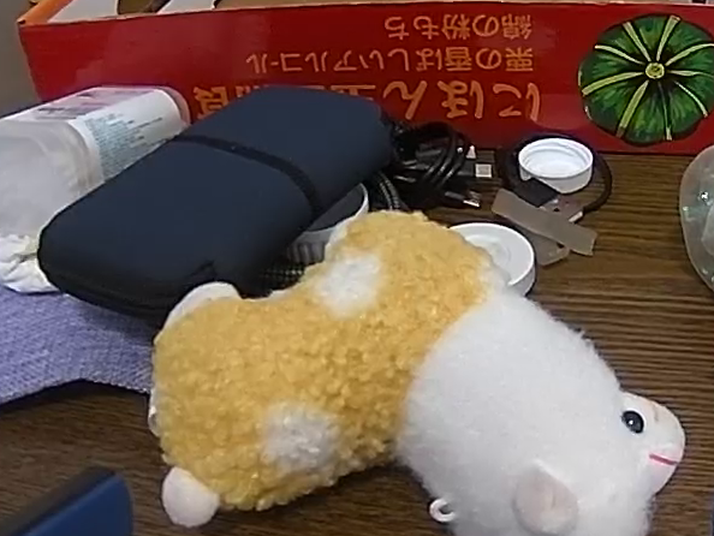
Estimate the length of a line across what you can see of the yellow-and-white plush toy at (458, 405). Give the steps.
Real size ≈ 13.9 cm
Edges: (156, 336), (680, 456)
Apparent size = sqrt((680 - 156)^2 + (456 - 336)^2) = 538 px
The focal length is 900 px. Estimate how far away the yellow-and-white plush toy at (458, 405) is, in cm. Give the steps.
Distance = focal length * real size / apparent size = 900 * 13.9 / 538 = 23.3 cm
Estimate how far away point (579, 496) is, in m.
0.190
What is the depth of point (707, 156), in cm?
28.1
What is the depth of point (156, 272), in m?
0.252
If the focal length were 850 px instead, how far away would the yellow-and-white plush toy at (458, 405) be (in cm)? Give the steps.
Distance = focal length * real size / apparent size = 850 * 13.9 / 538 = 22.0 cm
